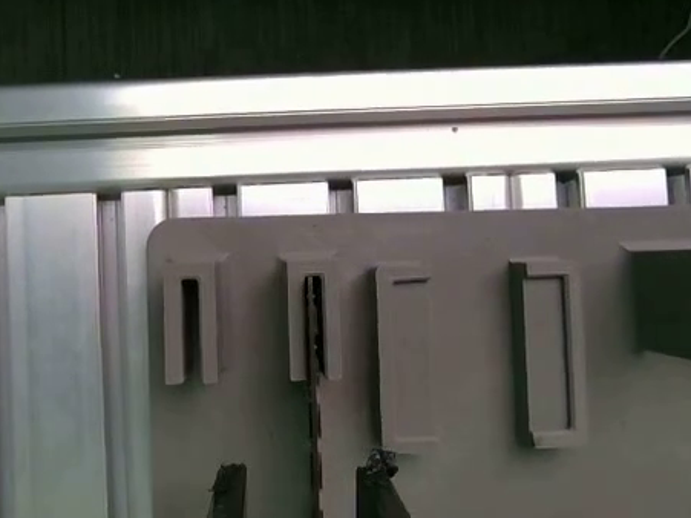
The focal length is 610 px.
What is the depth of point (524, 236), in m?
0.20
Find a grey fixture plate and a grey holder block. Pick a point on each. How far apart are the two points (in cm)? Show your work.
Grey fixture plate: pixel (486, 348), depth ~ 19.9 cm
Grey holder block: pixel (544, 285), depth ~ 19.1 cm
Difference in the image plane ~ 2.6 cm
Depth difference = 19.9 - 19.1 = 0.8 cm
Total distance = sqrt(difference in the image plane**2 + depth difference**2) = sqrt(2.6**2 + 0.8**2) = 2.7 cm
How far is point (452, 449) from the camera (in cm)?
19.8
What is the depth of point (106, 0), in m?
1.04
